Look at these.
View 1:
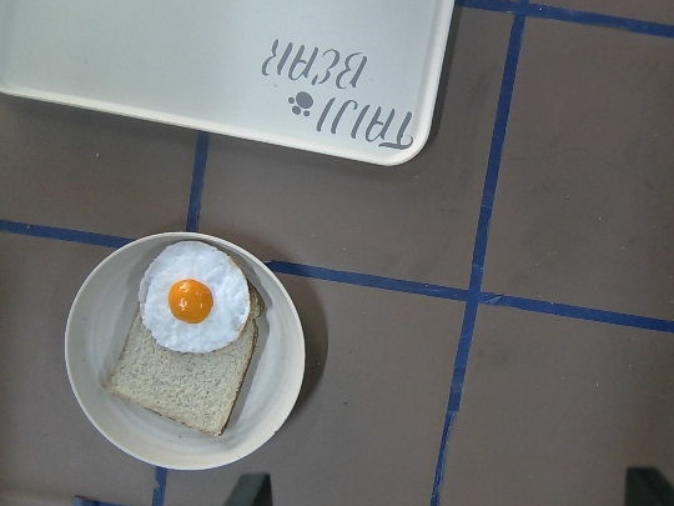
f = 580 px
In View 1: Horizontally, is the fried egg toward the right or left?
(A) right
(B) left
B
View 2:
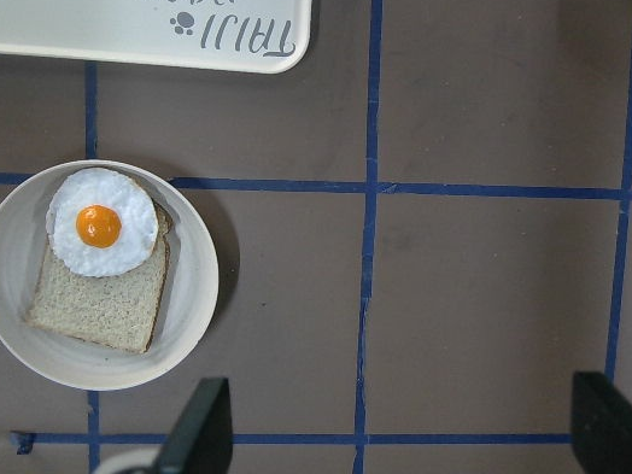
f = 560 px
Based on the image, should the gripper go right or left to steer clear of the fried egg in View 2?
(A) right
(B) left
A
